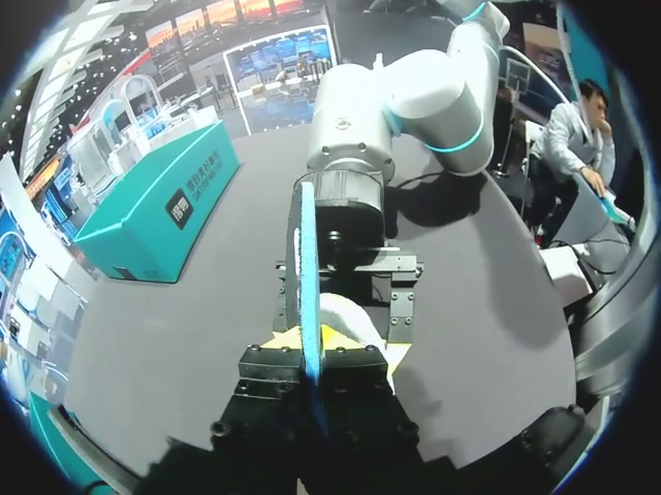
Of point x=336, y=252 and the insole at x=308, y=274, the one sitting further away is point x=336, y=252.
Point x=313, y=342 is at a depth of 9 centimeters.
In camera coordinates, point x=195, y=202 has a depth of 36 centimeters.
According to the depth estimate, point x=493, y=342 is 18 centimeters from the camera.
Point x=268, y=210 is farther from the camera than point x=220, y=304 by 11 centimeters.
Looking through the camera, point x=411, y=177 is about 38 centimeters away.
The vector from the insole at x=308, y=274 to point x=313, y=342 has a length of 3 centimeters.
